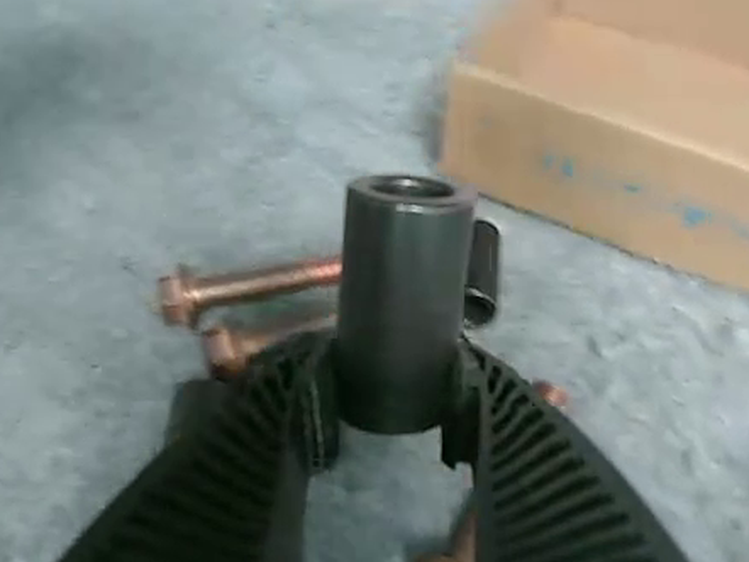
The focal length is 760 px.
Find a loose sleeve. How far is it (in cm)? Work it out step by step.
Pixel: (480, 271)
Edges: (480, 326), (485, 221)
Span in pixels = sqrt((485 - 480)^2 + (326 - 221)^2) = 105 px
Physical span ≈ 3.6 cm
Distance from the camera = focal length * physical span / span in pixels = 760 * 3.6 / 105 = 26.1 cm
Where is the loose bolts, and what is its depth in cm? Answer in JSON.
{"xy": [249, 288], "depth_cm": 23.9}
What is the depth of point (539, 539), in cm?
8.4
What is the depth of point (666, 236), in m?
0.251
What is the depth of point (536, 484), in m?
0.092
